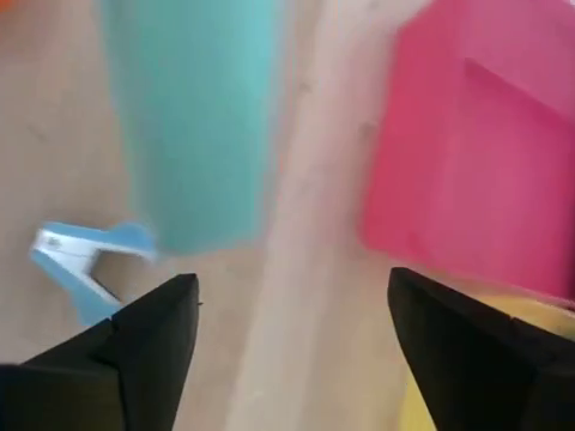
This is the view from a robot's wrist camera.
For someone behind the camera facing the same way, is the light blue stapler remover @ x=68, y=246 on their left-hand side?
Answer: yes
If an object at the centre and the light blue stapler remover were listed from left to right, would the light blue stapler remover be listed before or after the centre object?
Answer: before
